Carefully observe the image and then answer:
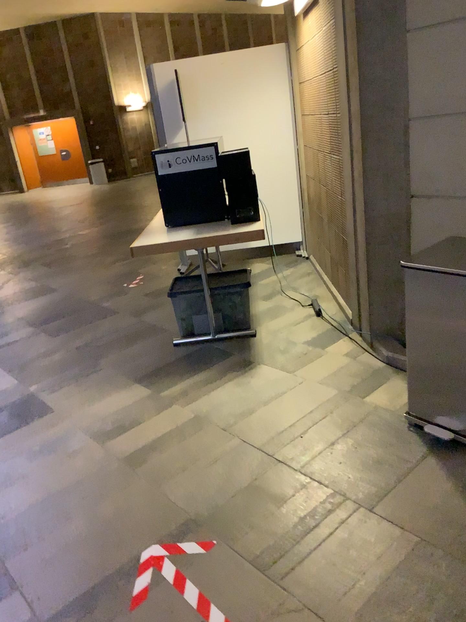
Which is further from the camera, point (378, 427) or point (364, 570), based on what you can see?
point (378, 427)

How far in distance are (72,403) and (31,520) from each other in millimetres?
931

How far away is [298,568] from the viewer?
1.68 m

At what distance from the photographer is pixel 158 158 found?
3.51 m

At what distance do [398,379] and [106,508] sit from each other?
1.56m

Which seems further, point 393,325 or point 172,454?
point 393,325

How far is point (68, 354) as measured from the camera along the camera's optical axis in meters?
3.63

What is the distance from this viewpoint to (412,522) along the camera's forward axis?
1.80 metres

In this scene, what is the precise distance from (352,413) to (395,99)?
157cm

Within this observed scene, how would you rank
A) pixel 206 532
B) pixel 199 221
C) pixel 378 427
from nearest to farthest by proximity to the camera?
pixel 206 532
pixel 378 427
pixel 199 221

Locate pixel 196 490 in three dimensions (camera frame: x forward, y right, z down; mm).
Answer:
(2100, -144, 759)

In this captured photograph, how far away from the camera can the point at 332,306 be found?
380 centimetres

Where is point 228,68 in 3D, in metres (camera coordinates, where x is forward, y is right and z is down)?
(4.70, -0.03, -2.15)

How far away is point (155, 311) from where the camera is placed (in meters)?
4.23

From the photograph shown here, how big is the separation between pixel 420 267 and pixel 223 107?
3.34m

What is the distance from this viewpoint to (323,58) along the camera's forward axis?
322 centimetres

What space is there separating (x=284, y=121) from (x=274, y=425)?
3.35m

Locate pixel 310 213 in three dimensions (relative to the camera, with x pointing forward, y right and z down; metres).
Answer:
(4.47, 0.68, -0.78)

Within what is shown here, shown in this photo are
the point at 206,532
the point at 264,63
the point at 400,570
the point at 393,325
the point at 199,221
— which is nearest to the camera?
the point at 400,570

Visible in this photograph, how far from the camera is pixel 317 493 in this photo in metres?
1.99

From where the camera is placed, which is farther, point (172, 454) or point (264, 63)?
point (264, 63)

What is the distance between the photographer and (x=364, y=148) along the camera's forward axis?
8.96 ft

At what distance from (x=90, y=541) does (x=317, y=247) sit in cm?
319
